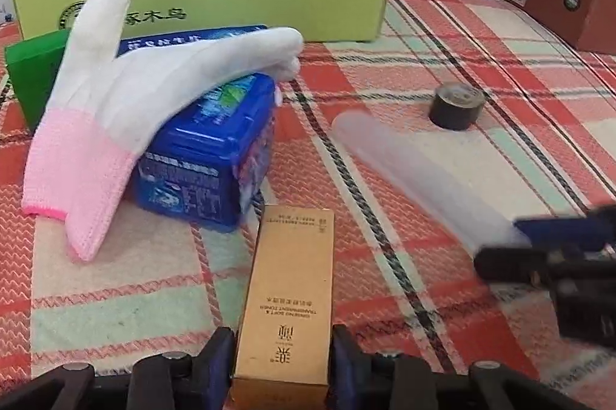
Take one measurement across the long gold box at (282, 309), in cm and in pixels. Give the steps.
True size ≈ 2.9 cm
Opposite edges: (245, 306), (332, 313)
Apparent size = √((332 − 245)² + (313 − 306)²) = 87 px
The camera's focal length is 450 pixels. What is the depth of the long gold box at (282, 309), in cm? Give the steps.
Distance = focal length × true size / apparent size = 450 × 2.9 / 87 = 15.0 cm
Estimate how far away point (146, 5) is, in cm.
27.4
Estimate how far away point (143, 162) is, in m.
0.185
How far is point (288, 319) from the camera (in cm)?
14.4
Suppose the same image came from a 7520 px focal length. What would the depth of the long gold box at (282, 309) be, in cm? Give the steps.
Distance = focal length × true size / apparent size = 7520 × 2.9 / 87 = 250.7 cm
